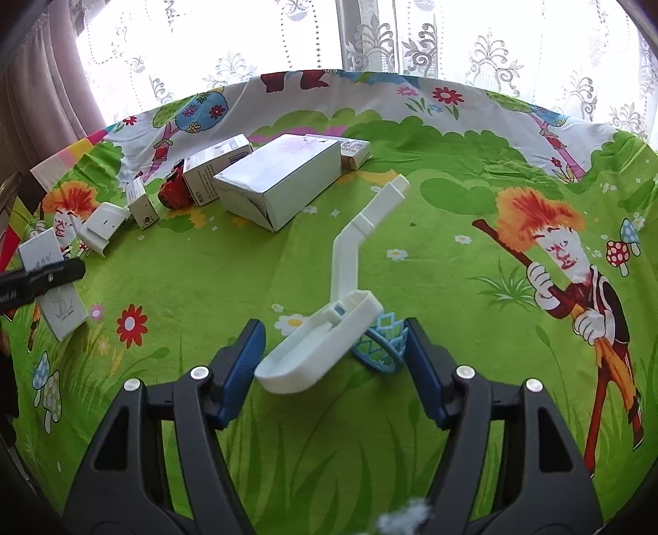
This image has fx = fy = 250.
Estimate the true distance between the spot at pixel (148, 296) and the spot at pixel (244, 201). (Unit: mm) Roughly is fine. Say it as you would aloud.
One hundred four millimetres
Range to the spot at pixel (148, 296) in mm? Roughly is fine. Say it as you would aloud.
One hundred fifty-one millimetres
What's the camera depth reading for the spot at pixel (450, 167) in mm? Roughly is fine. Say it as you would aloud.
Two hundred twenty-one millimetres
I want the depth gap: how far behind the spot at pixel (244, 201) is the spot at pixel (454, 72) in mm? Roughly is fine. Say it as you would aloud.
One hundred sixteen millimetres
